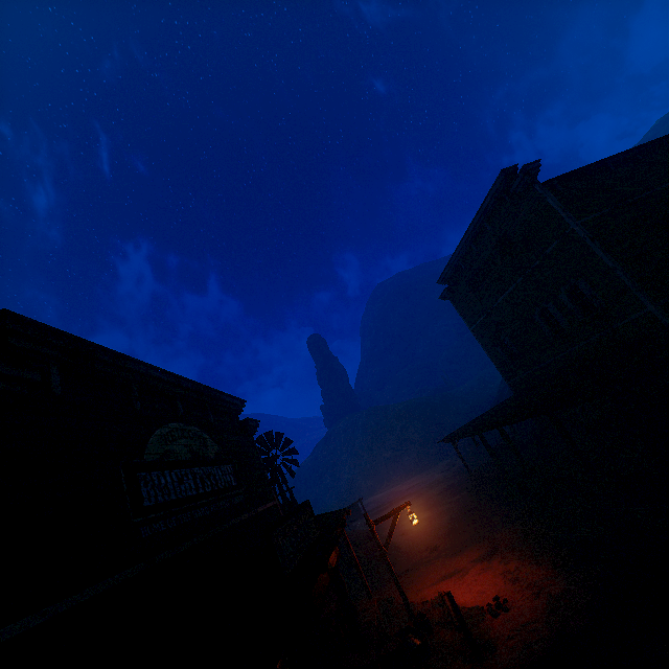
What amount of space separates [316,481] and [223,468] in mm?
65822

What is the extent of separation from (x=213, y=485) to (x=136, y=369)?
12.0ft

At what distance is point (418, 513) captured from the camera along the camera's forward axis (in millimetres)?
23859

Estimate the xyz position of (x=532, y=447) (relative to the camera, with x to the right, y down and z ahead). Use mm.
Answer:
(11714, 6707, 19781)

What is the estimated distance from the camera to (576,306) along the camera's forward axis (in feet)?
46.9

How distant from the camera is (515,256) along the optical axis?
1631cm

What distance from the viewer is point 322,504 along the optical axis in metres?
62.7

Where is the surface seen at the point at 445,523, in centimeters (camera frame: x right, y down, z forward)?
(620, 1051, 1862)

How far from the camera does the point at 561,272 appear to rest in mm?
14344

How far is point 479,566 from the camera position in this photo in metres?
11.9

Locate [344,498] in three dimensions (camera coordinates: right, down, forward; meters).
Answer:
(1.65, 27.16, 55.53)

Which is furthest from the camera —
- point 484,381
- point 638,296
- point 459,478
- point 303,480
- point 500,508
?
point 303,480

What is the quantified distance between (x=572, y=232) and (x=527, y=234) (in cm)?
214

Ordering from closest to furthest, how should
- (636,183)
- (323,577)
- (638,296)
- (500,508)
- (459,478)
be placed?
(323,577) < (638,296) < (636,183) < (500,508) < (459,478)

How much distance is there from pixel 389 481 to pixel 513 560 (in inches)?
1647

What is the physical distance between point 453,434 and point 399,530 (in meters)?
7.27

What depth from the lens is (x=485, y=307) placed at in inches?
784

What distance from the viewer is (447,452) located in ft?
158

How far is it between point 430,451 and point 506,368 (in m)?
33.1

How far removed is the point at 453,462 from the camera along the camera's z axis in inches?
1510

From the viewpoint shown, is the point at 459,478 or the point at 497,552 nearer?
the point at 497,552

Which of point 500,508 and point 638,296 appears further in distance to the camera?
point 500,508

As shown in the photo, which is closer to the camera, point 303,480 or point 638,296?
point 638,296
